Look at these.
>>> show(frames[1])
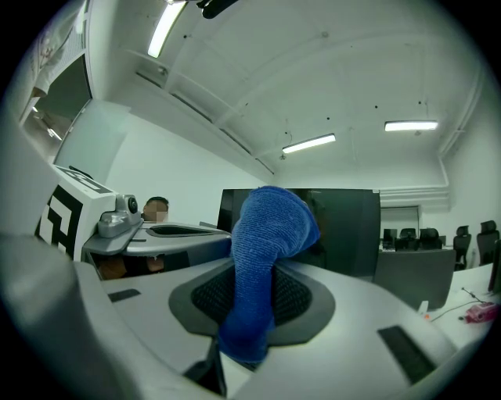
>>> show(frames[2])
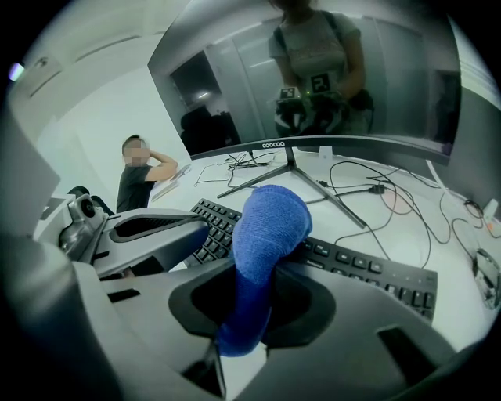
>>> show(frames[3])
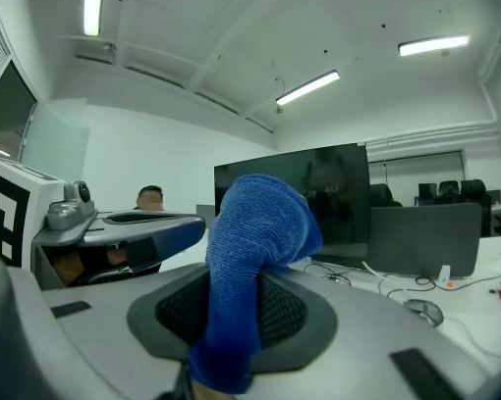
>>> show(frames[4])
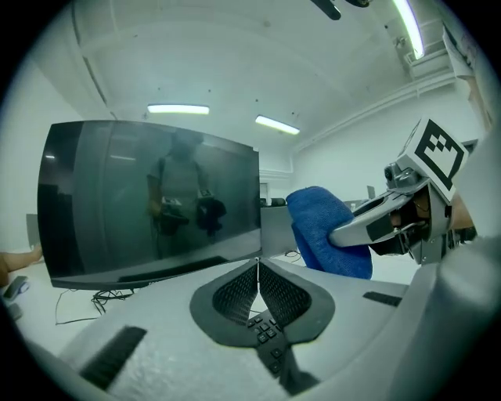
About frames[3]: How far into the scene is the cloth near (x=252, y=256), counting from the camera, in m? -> 0.09 metres.
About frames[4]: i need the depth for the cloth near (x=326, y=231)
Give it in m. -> 0.14 metres.
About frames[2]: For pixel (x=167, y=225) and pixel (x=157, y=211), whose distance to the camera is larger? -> Pixel (x=157, y=211).
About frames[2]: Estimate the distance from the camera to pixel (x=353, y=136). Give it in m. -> 0.13 metres.
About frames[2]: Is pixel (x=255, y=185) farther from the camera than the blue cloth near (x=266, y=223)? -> Yes.
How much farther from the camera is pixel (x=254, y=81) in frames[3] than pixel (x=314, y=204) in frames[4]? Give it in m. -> 2.35 metres.
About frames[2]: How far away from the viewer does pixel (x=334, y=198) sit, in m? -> 0.19 metres.
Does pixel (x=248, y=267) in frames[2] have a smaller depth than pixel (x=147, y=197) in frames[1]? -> Yes.
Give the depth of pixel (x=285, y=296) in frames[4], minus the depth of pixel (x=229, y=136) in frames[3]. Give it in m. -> -2.99 metres.
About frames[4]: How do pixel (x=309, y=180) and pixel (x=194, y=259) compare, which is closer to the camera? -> Pixel (x=194, y=259).
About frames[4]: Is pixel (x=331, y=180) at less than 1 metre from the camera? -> No.
